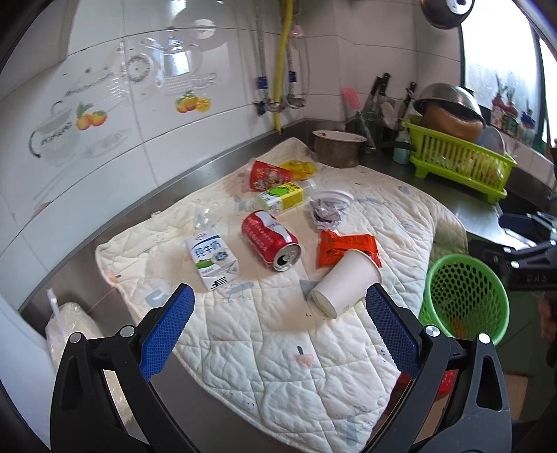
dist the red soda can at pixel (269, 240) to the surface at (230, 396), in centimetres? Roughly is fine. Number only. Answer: 24
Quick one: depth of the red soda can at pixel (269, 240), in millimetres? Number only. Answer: 337
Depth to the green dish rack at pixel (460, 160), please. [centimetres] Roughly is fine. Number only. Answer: 48
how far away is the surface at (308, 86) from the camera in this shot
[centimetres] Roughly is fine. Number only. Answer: 71
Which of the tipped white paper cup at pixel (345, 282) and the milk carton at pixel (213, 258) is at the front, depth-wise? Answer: tipped white paper cup
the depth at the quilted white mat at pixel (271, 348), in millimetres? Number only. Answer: 252
